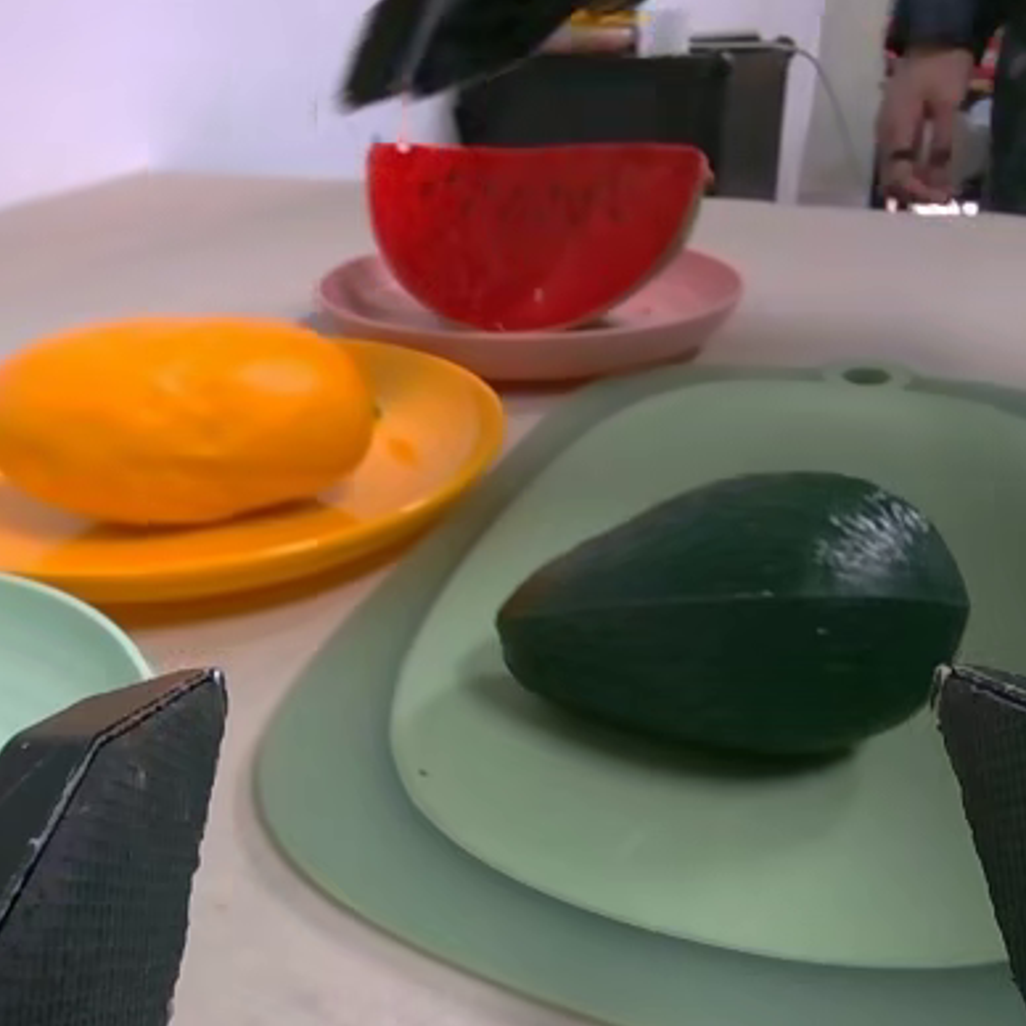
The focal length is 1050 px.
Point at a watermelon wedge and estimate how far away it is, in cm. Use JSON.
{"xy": [535, 231], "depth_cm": 44.9}
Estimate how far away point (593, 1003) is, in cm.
16.1
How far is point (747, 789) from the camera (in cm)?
19.7
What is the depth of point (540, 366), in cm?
41.0
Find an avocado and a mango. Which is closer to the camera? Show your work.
Avocado: pixel (741, 614), depth ≈ 18.9 cm
Mango: pixel (178, 419), depth ≈ 28.5 cm
Comparison: 18.9 < 28.5
Answer: avocado
